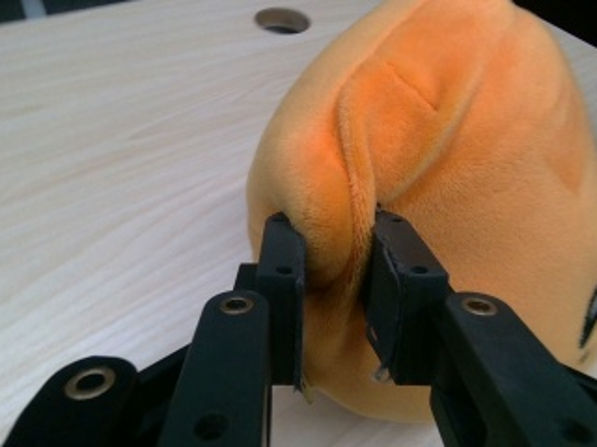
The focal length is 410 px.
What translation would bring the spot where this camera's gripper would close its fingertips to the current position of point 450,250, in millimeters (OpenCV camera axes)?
(33, 0, -1)

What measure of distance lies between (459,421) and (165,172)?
209 millimetres

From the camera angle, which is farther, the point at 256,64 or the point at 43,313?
the point at 256,64

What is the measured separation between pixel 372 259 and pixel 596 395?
4.6cm

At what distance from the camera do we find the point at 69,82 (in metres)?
0.281

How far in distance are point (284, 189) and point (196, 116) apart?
0.199m

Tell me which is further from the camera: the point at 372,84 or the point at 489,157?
the point at 489,157

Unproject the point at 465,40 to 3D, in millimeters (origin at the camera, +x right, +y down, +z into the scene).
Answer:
(50, -55, 120)

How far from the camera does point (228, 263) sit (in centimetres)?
20.3

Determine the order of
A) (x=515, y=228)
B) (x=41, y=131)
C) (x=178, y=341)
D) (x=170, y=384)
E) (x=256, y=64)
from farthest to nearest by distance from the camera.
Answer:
(x=256, y=64), (x=41, y=131), (x=178, y=341), (x=515, y=228), (x=170, y=384)

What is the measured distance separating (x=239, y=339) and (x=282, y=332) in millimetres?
18

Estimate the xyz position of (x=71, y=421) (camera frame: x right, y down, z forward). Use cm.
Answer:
(-2.9, 2.5, 5.1)

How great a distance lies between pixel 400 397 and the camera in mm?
109

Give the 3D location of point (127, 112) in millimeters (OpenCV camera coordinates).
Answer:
(-113, -73, 267)

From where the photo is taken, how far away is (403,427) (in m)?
0.163

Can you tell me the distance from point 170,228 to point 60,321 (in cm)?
6.6

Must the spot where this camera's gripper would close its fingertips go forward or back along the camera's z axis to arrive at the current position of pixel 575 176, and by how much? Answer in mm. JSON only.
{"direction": "forward", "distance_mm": 22}

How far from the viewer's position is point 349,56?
11.0 centimetres

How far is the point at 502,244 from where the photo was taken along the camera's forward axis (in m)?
0.116

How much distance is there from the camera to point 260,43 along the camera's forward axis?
1.107 ft

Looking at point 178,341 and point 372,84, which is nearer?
point 372,84

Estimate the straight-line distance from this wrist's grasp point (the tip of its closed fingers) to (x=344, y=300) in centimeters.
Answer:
2.1

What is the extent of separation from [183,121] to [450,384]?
241mm

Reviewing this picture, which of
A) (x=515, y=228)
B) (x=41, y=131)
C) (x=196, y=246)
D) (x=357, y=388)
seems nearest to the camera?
(x=357, y=388)

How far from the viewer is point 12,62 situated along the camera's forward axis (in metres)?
0.290

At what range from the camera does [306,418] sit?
0.531 feet

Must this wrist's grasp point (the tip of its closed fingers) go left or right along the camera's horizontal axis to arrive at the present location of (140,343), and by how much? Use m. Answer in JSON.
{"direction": "left", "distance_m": 0.078}
